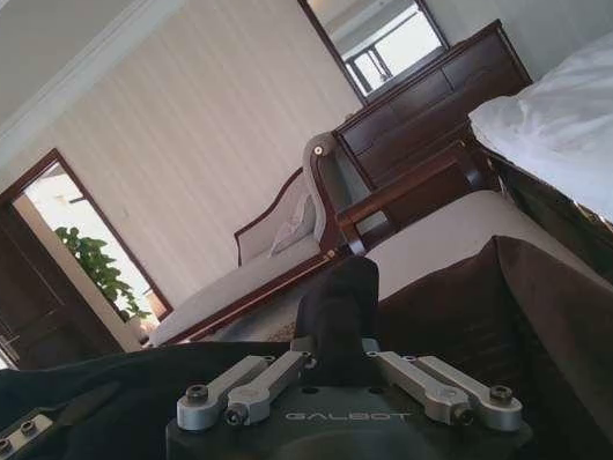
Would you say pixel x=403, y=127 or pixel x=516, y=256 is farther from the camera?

Pixel x=403, y=127.

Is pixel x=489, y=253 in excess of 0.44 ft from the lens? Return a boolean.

true

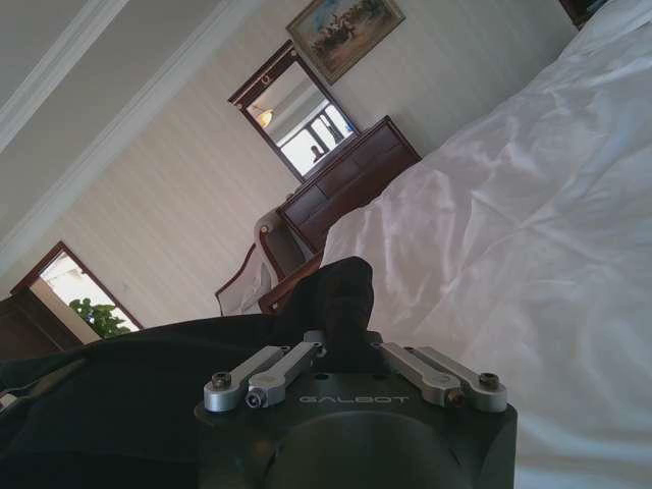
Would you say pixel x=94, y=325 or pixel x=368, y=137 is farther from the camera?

Pixel x=94, y=325.

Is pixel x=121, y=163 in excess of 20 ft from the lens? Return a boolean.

false

